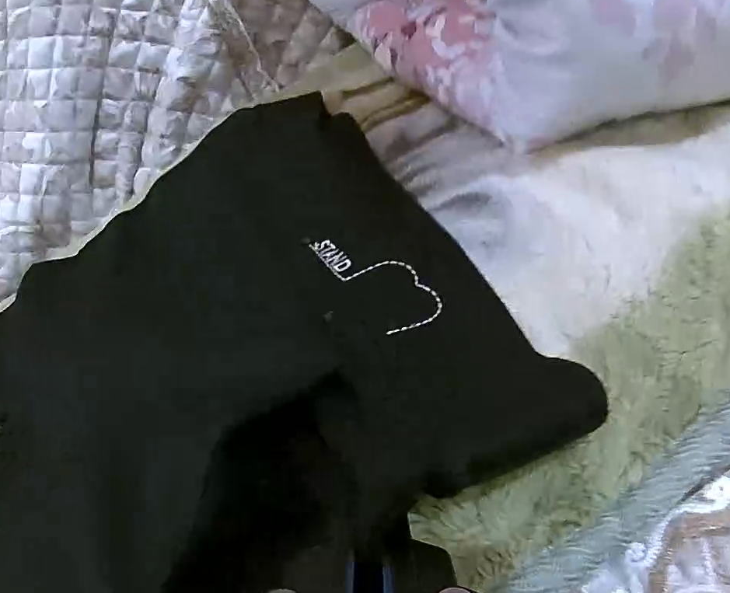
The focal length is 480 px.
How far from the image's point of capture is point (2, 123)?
1.271 feet

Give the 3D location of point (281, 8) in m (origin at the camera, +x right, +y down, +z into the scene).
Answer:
(-0.087, -0.313, 0.438)

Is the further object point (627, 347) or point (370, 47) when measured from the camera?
point (370, 47)

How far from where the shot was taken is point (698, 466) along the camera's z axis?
0.102 m

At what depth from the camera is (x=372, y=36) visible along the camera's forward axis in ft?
1.194

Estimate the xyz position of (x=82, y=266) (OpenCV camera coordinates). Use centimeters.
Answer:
(-23.0, -3.4, 34.4)

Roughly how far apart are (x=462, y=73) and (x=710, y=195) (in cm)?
15.6

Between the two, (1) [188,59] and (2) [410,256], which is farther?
(1) [188,59]

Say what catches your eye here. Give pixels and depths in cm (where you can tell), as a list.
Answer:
- pink floral duvet [643,6]
- white stitched logo [371,282]: 16.6 cm

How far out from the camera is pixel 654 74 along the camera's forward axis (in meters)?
0.159

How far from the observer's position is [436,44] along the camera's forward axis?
0.266 m

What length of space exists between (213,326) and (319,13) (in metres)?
0.417

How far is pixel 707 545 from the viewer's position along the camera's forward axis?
90mm

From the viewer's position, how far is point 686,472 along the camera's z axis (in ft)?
0.337

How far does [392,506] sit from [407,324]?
60 millimetres

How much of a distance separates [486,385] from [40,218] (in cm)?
51.5

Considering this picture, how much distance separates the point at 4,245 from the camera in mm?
434

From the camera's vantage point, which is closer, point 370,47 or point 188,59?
point 370,47
